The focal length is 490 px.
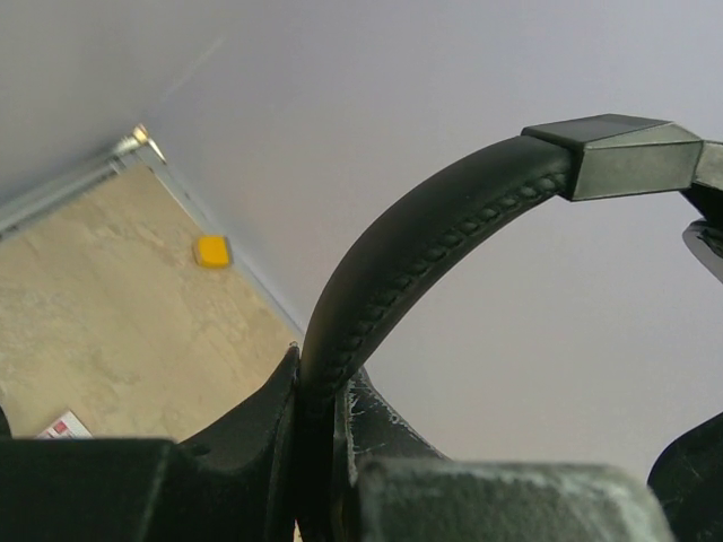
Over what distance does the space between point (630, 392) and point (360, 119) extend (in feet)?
1.706

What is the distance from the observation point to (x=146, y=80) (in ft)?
1.775

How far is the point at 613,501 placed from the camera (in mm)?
34

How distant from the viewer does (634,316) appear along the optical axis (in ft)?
2.000

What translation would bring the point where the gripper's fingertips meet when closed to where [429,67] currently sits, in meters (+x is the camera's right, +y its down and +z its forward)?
(0.084, -0.248, 0.382)

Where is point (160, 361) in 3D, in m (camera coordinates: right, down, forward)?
(-0.248, 0.113, 0.594)

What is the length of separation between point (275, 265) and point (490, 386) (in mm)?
382

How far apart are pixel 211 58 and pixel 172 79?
0.057 metres

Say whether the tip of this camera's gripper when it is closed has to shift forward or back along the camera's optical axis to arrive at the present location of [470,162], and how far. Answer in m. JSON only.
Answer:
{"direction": "back", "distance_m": 0.051}

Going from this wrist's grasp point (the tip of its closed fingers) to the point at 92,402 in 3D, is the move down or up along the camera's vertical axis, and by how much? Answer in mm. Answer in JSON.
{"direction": "down", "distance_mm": 117}

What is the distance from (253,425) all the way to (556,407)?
2.407ft

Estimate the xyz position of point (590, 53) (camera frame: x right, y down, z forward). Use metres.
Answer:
(0.225, -0.214, 0.478)

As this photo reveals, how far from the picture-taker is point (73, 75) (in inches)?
15.74

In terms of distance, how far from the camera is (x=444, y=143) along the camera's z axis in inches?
22.39

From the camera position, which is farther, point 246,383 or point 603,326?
point 246,383

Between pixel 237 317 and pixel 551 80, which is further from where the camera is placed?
pixel 237 317

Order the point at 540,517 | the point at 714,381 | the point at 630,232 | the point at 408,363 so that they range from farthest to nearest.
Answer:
the point at 408,363
the point at 714,381
the point at 630,232
the point at 540,517

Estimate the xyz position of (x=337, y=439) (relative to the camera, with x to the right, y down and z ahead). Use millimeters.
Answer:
(-4, 29, 84)

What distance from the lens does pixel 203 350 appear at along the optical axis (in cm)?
64.4

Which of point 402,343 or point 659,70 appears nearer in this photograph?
point 659,70

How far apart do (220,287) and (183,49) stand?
318 millimetres

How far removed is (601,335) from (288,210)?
0.456m

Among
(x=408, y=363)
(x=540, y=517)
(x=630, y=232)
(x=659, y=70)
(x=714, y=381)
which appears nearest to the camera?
(x=540, y=517)

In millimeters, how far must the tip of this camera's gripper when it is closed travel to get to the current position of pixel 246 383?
567

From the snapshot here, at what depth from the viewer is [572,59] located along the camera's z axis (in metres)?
0.485

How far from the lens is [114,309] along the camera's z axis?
57.2 cm

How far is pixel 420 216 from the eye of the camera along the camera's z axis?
0.303 feet
